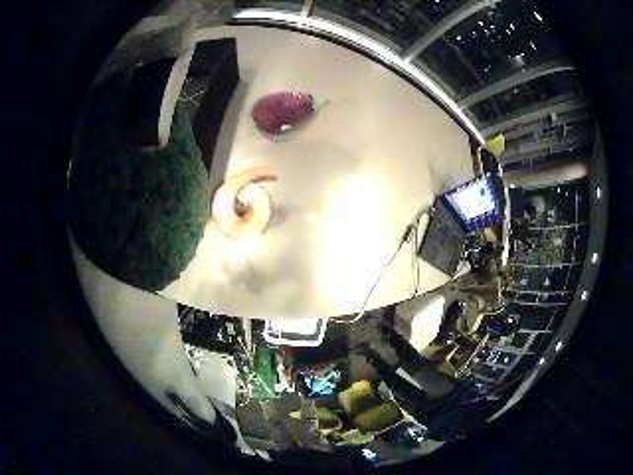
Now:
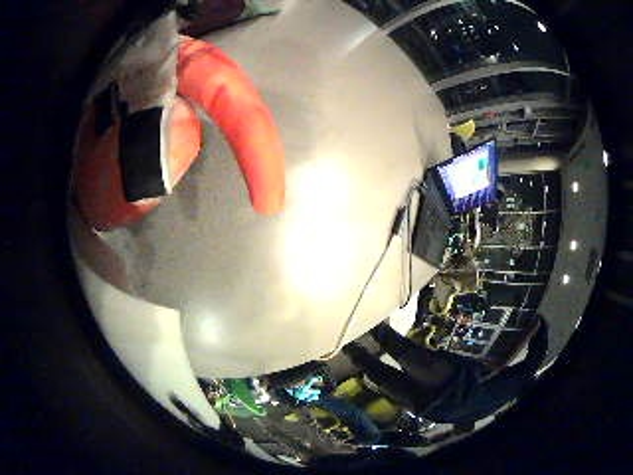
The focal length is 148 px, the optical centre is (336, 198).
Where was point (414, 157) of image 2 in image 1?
[425, 188]
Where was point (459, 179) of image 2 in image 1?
[466, 203]
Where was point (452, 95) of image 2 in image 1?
[486, 108]
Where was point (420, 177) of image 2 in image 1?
[430, 202]
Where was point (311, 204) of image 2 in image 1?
[356, 221]
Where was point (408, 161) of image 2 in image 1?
[420, 191]
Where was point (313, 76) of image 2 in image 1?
[356, 151]
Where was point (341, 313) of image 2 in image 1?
[367, 283]
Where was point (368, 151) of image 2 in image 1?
[388, 191]
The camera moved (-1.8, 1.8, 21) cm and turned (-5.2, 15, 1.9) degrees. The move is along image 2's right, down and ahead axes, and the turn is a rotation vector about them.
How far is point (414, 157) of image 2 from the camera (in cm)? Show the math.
In image 1: (425, 188)
Lens distortion: too large to triangulate
Depth ≈ 37.5 cm
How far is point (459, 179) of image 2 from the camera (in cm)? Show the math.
In image 1: (466, 203)
Lens distortion: too large to triangulate
Depth ≈ 39.7 cm
